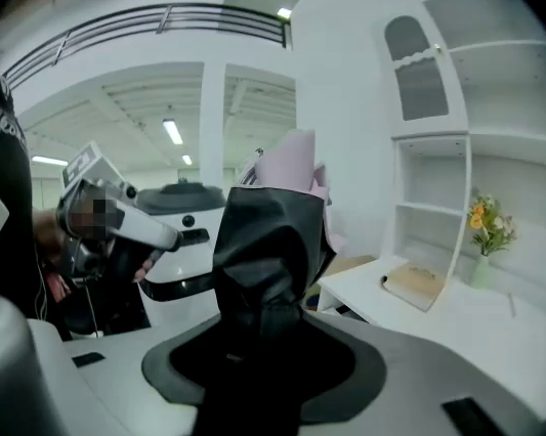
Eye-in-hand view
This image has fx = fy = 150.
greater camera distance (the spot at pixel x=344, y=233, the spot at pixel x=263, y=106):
The spot at pixel x=263, y=106.
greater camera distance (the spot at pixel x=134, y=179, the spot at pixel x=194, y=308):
The spot at pixel x=134, y=179.
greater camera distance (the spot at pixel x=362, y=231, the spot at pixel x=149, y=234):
The spot at pixel x=362, y=231.
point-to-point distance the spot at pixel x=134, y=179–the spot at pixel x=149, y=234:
535.5 centimeters.
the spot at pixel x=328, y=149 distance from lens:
126.3 centimeters.
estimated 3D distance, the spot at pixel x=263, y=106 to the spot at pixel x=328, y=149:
188.3 centimeters.
